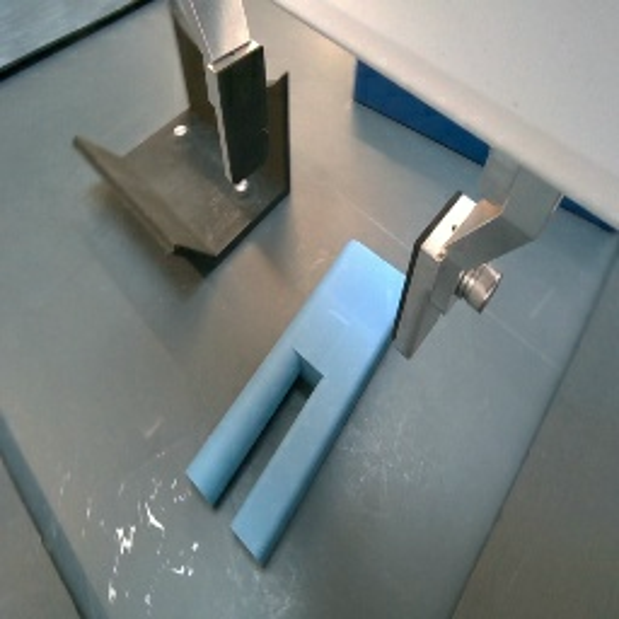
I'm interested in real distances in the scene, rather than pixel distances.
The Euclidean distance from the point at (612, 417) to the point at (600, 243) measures 137 mm.
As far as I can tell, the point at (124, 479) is 205 mm from the camera.
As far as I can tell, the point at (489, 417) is 221 mm from the camera.
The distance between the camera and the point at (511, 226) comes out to 89 mm.
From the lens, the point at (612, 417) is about 189 mm away.
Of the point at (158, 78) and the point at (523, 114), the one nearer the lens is the point at (523, 114).
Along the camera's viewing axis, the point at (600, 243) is 279 mm out.
